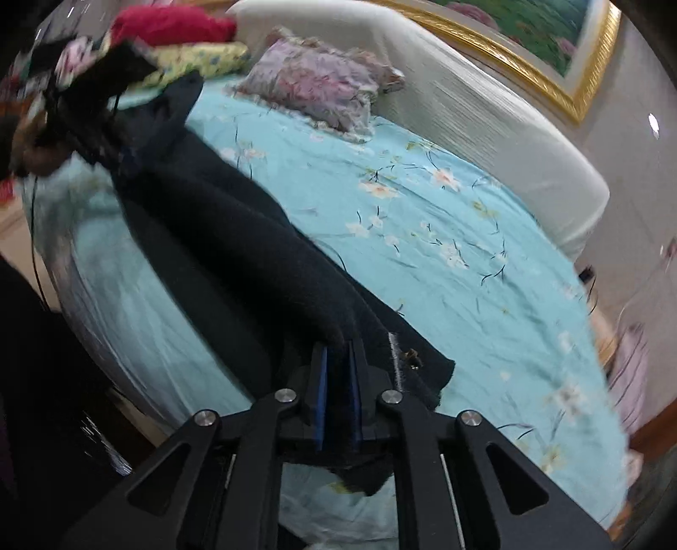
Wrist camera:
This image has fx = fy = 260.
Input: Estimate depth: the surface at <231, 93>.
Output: 55.6 cm
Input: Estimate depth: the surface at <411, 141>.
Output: 57.3 cm
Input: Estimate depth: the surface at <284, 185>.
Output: 31.0 cm
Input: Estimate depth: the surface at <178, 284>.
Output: 15.6 cm
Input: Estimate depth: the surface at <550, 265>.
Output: 45.4 cm
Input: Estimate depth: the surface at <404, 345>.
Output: 16.7 cm
